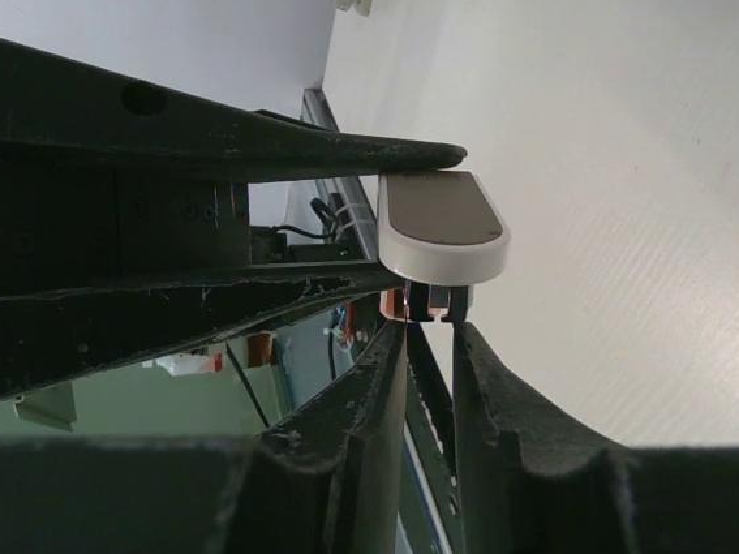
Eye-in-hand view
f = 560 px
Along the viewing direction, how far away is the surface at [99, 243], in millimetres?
The surface at [99, 243] sits 150 millimetres from the camera.
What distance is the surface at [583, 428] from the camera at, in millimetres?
The distance between the lens and the surface at [583, 428] is 78 millimetres.
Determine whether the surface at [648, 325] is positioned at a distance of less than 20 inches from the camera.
Yes.
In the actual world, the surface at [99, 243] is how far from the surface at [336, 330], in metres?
As the crow flies, the surface at [99, 243] to the surface at [336, 330] is 0.491 metres.
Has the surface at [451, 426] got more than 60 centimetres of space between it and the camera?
No.
